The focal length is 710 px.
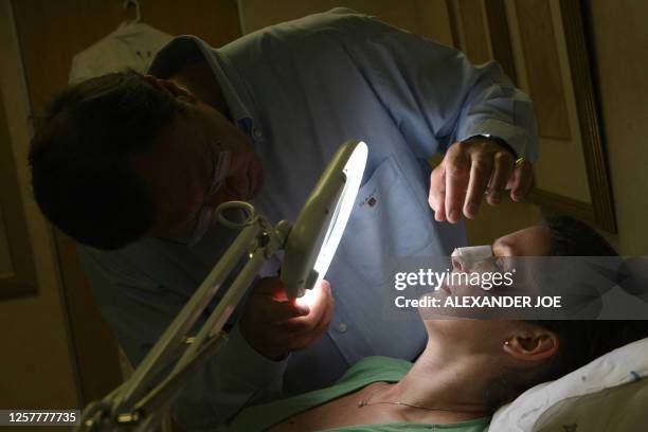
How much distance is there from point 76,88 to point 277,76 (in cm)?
37

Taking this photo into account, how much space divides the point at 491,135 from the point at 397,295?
31cm

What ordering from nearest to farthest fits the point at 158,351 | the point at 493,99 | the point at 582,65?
the point at 158,351 → the point at 493,99 → the point at 582,65

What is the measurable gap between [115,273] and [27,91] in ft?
5.30

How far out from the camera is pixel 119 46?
246 cm

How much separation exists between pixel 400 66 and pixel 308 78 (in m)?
0.15

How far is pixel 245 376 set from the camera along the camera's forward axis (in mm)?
1030

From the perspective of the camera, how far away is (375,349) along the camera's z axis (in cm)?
122

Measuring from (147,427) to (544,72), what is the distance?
129 centimetres

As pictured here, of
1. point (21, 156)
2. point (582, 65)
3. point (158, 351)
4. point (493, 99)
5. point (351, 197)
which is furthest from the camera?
point (21, 156)

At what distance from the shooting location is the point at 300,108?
1147 mm

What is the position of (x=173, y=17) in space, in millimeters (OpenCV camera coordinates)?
(-534, -703, 2527)

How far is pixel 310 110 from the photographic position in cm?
115

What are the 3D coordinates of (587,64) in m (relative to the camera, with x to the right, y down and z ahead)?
(0.47, -0.27, 1.27)

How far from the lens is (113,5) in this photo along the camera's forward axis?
2.49 m

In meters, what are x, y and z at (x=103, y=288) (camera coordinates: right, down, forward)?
(-0.36, 0.12, 1.17)

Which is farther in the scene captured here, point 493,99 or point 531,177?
point 493,99

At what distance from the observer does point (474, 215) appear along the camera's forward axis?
2.70 feet

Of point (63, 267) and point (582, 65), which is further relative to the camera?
point (63, 267)

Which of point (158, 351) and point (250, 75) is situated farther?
point (250, 75)

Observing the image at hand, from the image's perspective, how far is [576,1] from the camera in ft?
4.14

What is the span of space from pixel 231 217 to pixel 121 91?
24cm

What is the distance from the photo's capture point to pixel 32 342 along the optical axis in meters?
2.55
